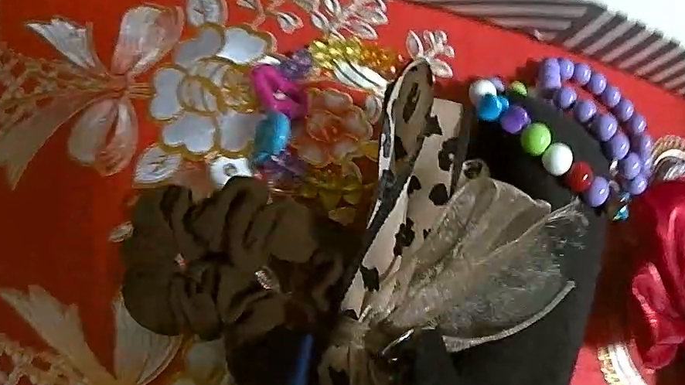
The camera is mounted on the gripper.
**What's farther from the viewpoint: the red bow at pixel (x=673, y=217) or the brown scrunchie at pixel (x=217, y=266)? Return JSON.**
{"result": "red bow"}

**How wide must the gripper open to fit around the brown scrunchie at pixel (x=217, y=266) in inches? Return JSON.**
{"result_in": 2}

